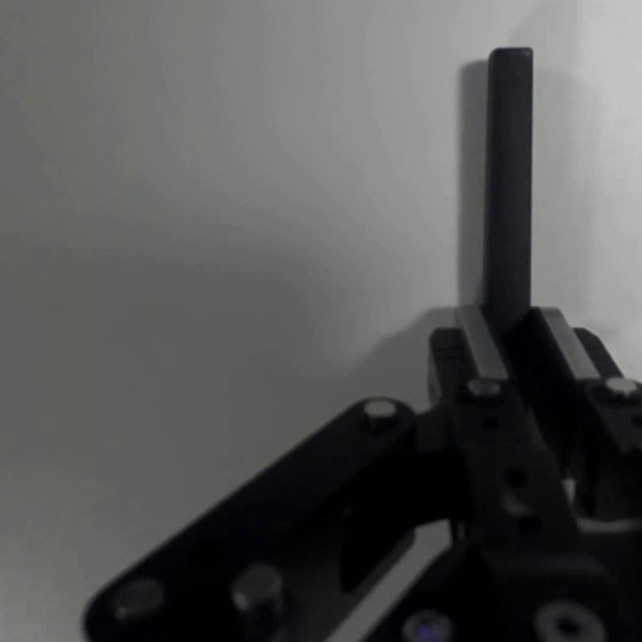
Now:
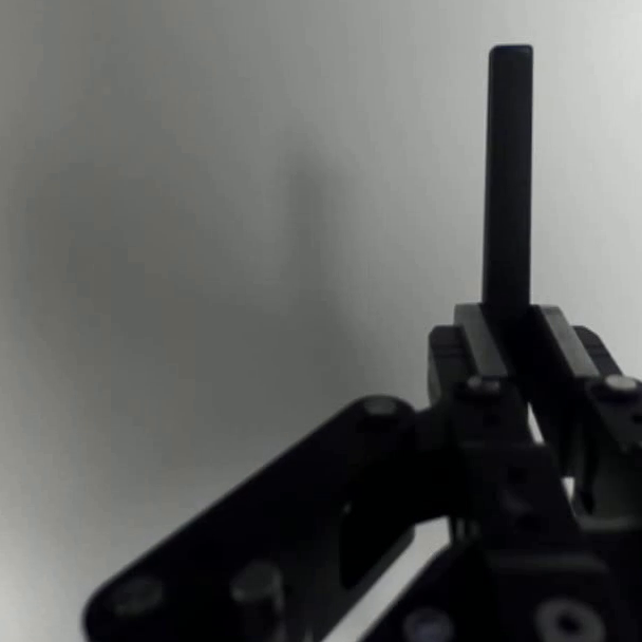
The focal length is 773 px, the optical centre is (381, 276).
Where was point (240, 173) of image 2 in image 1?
[197, 356]
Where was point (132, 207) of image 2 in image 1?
[21, 419]
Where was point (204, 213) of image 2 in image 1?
[141, 422]
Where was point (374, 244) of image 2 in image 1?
hidden
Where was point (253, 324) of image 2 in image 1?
hidden
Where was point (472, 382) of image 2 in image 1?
on the gripper
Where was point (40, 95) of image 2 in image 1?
out of view
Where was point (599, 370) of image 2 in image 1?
on the gripper
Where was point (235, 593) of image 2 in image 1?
on the gripper
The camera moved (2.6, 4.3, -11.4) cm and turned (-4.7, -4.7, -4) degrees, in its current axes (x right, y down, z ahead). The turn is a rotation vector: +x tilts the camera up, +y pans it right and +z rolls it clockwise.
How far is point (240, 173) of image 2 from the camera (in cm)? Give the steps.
In image 1: (197, 356)
Lens distortion: small
Without the rotation = (197, 356) rotated by (4.7, 4.7, 4) degrees = (261, 281)
Shift in y = 281 - 173 = 108 px
Pixels from centre = 281 - 276 = 5 px
Depth = (focal length × move down - pixels from centre × move ahead) / shift = (773 × 4.3 - 5 × (-11.4)) / 108 = (3323.9 - (-57)) / 108 = 3380.9 / 108 = 31.3 cm
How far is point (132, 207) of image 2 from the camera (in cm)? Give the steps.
In image 1: (21, 419)
Lens distortion: small
Without the rotation = (21, 419) rotated by (4.7, 4.7, 4) degrees = (92, 329)
Shift in y = 329 - 207 = 122 px
Pixels from centre = 329 - 276 = 53 px
Depth = (focal length × move down - pixels from centre × move ahead) / shift = (773 × 4.3 - 53 × (-11.4)) / 122 = (3323.9 - (-604.2)) / 122 = 3928.1 / 122 = 32.2 cm
